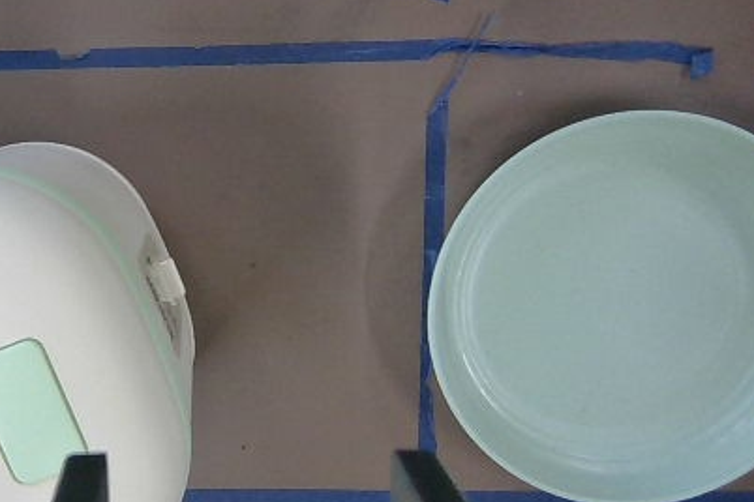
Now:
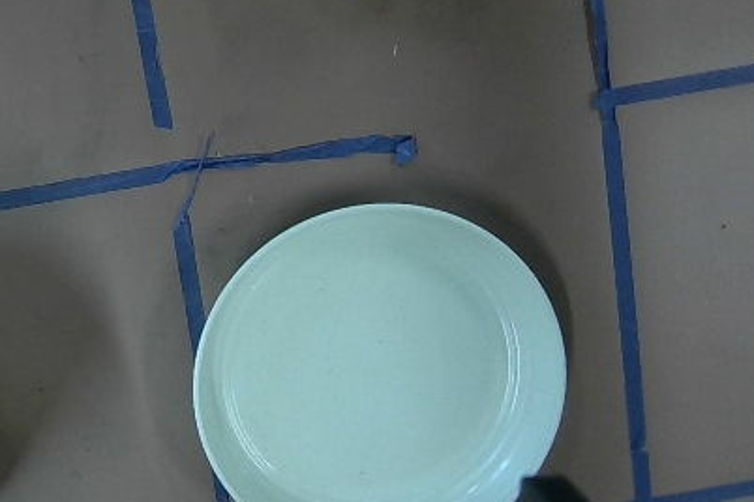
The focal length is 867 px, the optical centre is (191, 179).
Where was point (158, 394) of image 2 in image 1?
[378, 290]
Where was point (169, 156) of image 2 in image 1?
[439, 31]
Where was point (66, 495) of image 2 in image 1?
[259, 384]
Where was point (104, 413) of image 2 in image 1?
[316, 301]
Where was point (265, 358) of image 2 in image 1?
[507, 267]
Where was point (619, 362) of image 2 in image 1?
out of view
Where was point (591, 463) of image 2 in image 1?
out of view
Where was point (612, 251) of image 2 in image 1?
out of view
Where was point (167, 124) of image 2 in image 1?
out of view
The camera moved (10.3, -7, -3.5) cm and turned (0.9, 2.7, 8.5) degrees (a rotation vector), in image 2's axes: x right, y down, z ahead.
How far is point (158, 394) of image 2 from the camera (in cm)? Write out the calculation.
In image 1: (378, 290)
Lens distortion: small
Without the rotation = (378, 290) rotated by (-0.9, -2.7, -8.5) degrees = (351, 277)
Disparity in x = 351 − 158 = 193 px
Pixels from centre = 351 − 191 = 160 px
Depth = (focal length × move right − pixels from centre × move ahead) / disparity = (867 × 10.3 − 160 × (-3.5)) / 193 = (8930.1 − (-560)) / 193 = 9490.1 / 193 = 49.2 cm
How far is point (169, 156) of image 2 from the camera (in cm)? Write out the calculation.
In image 1: (439, 31)
Lens distortion: small
Without the rotation = (439, 31) rotated by (-0.9, -2.7, -8.5) degrees = (372, 15)
Disparity in x = 372 − 169 = 203 px
Pixels from centre = 372 − 191 = 181 px
Depth = (focal length × move right − pixels from centre × move ahead) / disparity = (867 × 10.3 − 181 × (-3.5)) / 203 = (8930.1 − (-633.5)) / 203 = 9563.6 / 203 = 47.1 cm
